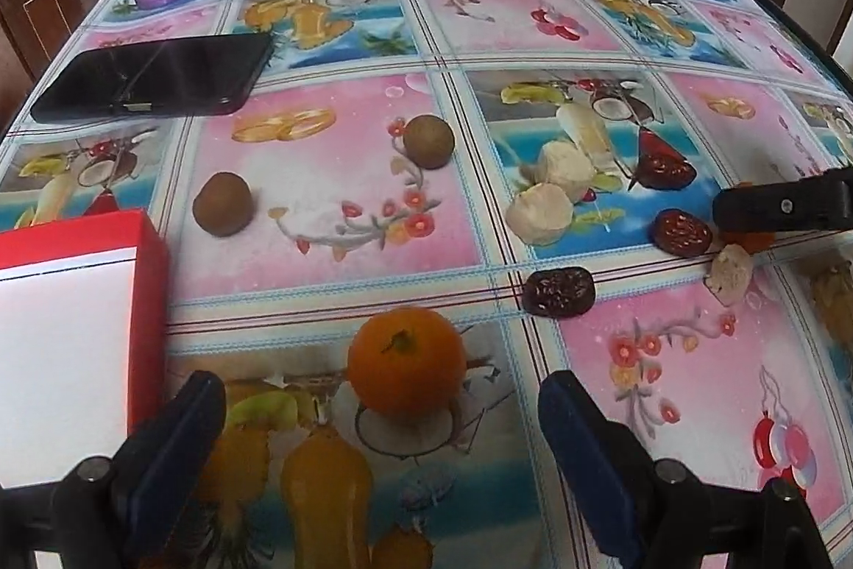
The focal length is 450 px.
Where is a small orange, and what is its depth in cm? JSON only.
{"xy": [405, 361], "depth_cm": 12.2}
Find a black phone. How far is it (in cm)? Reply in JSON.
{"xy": [180, 76], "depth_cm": 24.0}
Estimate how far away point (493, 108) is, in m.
0.223
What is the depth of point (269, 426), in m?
0.140
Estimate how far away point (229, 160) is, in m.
0.211
